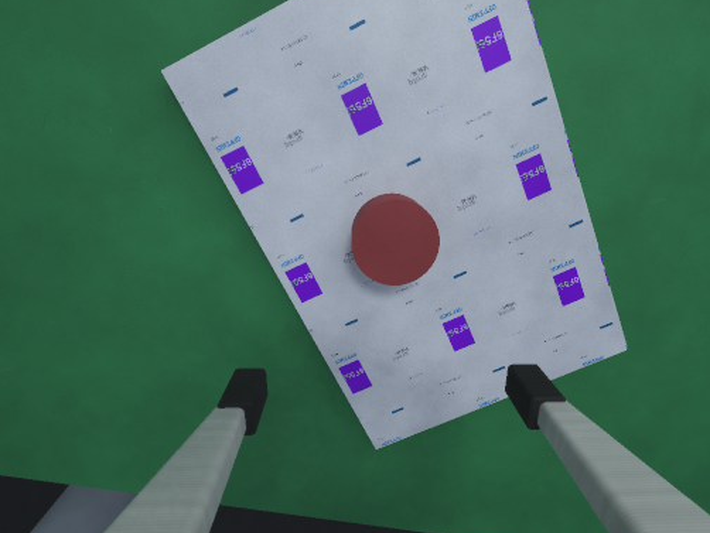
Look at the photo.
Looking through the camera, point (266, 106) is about 17.2 cm away.
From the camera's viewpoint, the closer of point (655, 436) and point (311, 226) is point (311, 226).
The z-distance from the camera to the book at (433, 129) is 17.6 cm.
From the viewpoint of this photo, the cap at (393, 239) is 16.8 cm away.
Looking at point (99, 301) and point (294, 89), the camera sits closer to point (294, 89).
